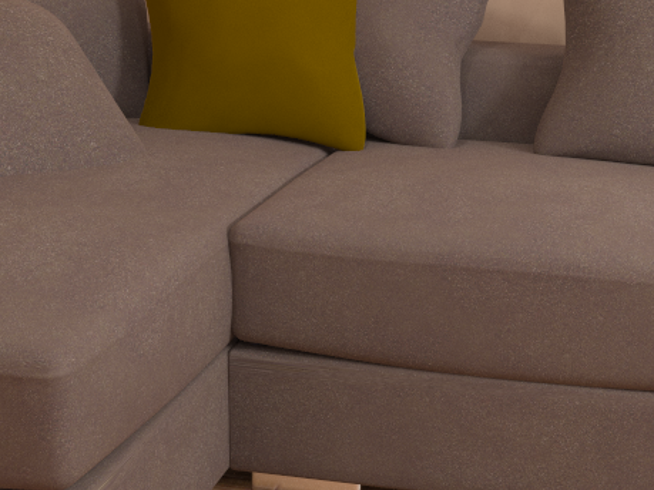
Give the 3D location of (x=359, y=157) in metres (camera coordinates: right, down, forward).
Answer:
(0.08, -0.20, 2.89)

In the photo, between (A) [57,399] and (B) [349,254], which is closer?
(A) [57,399]

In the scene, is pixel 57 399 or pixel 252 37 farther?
pixel 252 37

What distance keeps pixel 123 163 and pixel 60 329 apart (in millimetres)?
857

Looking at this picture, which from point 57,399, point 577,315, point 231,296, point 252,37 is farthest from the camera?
point 252,37

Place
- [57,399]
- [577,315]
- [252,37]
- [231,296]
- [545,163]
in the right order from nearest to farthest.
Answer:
[57,399], [577,315], [231,296], [545,163], [252,37]

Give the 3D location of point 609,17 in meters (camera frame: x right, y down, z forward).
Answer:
(0.65, -0.52, 2.86)

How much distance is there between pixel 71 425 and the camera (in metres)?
1.81

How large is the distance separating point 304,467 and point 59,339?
76 centimetres

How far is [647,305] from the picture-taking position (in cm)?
216

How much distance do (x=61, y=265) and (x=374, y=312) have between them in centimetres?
57

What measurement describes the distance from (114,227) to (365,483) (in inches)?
26.8

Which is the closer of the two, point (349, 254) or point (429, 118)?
point (349, 254)

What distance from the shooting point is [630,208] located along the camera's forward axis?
7.86 ft

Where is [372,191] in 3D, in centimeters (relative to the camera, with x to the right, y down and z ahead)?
(9, -11, 252)

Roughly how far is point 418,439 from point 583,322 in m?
0.39

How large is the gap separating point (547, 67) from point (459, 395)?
110 cm

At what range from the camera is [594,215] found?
7.70ft

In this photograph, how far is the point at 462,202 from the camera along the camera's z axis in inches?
95.1

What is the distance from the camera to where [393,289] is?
2.28m

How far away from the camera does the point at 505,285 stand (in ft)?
7.30

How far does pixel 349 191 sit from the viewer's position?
2534 mm

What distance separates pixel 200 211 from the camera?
2406mm
